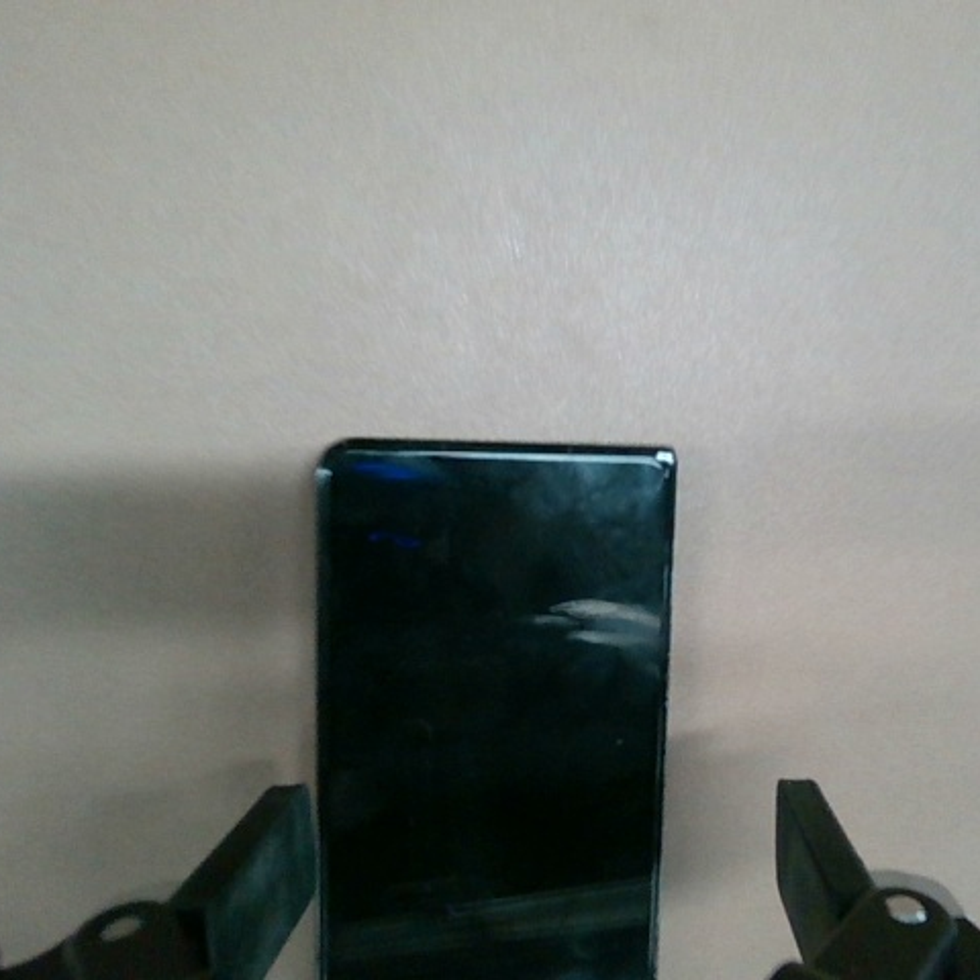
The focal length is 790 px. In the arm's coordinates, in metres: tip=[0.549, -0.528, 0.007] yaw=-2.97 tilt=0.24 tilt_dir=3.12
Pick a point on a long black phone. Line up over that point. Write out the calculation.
Long black phone: pixel (495, 705)
Where the gripper would land: (548, 798)
Error right in the picture ≈ -0.011 m
Error up in the picture ≈ 0.021 m
Picture right, in the arm's axes = (cos(yaw), sin(yaw)) = (cos(-2.97), sin(-2.97)) = (-0.985, -0.171)
Picture up, in the arm's axes = (-sin(yaw), cos(yaw)) = (0.171, -0.985)
Move = error right × picture right + error up × picture up = -0.011 × (-0.985, -0.171) + 0.021 × (0.171, -0.985) = (0.014, -0.019) m
New position = tip + move = (0.549, -0.528) + (0.014, -0.019) = (0.563, -0.547) m
Distance to move = √(0.014² + (-0.019)²) = 0.024 m
Already lined up (within 0.02 m)? 0.024 ≥ 0.02, so no
